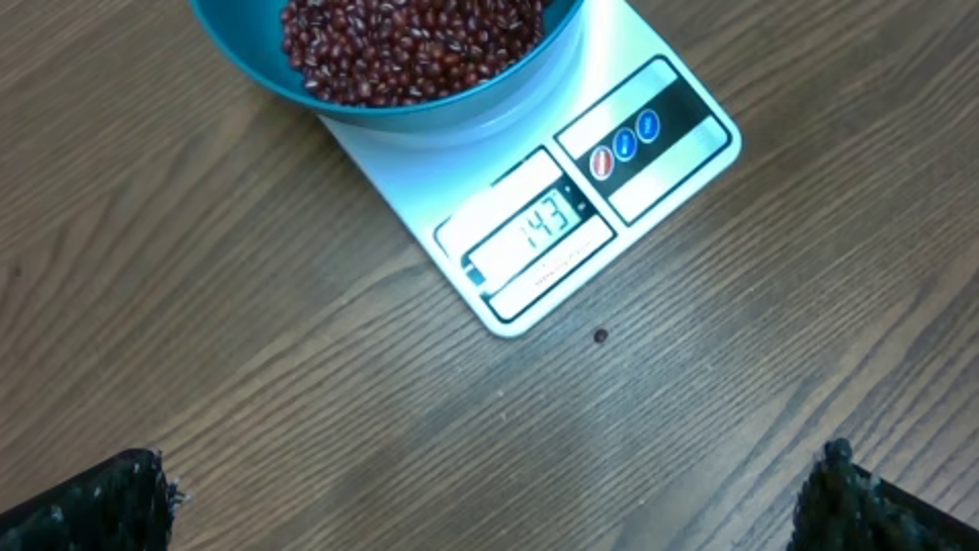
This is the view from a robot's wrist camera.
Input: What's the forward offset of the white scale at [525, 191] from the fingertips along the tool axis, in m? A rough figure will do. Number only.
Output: 0.22
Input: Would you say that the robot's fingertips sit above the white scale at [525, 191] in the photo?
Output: no
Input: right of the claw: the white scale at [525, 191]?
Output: yes
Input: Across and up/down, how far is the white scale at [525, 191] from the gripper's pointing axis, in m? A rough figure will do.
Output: right 0.01; down 0.04
